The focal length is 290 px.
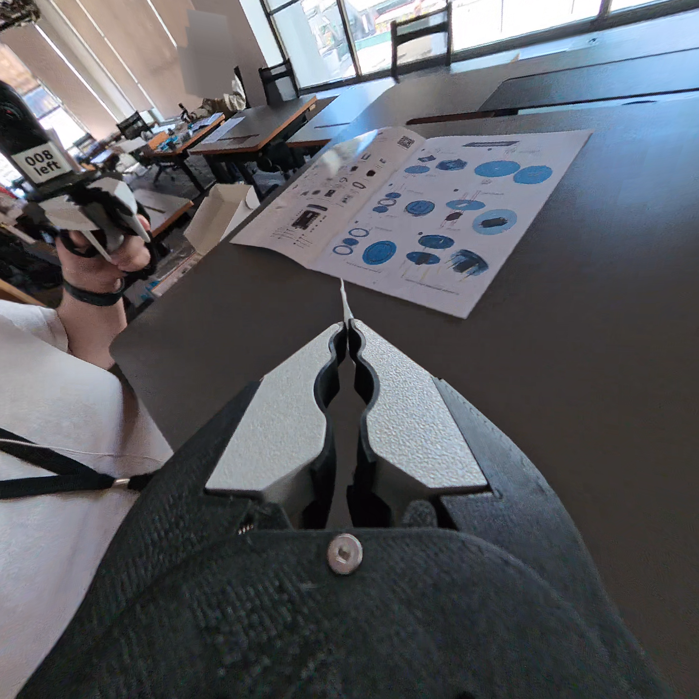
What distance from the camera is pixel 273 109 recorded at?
2.671m

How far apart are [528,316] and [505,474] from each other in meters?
0.200

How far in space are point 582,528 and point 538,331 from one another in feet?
0.417

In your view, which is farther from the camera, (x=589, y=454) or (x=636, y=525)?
(x=589, y=454)

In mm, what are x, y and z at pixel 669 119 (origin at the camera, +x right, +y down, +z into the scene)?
(318, -228, 292)

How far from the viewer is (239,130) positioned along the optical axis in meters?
2.655

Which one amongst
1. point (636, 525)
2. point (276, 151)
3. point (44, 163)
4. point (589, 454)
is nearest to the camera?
point (636, 525)

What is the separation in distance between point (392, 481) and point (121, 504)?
0.373m

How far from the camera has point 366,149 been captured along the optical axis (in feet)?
1.477

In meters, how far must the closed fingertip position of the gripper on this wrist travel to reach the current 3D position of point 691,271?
0.249

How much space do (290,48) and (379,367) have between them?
5.626 metres

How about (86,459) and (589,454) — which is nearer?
(589,454)

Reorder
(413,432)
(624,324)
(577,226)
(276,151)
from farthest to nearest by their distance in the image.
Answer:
1. (276,151)
2. (577,226)
3. (624,324)
4. (413,432)

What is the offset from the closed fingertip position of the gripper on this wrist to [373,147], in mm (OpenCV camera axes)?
(39, -295, 294)

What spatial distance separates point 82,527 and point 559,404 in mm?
442

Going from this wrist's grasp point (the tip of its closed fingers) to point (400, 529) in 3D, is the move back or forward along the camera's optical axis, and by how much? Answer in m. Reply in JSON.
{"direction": "back", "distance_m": 0.099}

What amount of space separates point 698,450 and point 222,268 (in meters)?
0.504

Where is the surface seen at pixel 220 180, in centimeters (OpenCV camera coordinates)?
(-165.3, -216.0, 374.7)

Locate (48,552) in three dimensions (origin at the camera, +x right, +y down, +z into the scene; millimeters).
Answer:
(-295, 199, 287)

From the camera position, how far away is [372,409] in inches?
3.33

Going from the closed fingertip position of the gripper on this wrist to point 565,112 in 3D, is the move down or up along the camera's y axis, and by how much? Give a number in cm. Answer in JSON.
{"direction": "up", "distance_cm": 27.7}

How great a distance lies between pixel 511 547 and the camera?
0.178 feet

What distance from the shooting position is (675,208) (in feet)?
0.775

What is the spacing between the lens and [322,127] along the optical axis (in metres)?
1.915

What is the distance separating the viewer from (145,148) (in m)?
3.592

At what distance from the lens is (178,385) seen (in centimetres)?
32.8

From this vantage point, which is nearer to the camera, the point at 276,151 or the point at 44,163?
the point at 44,163
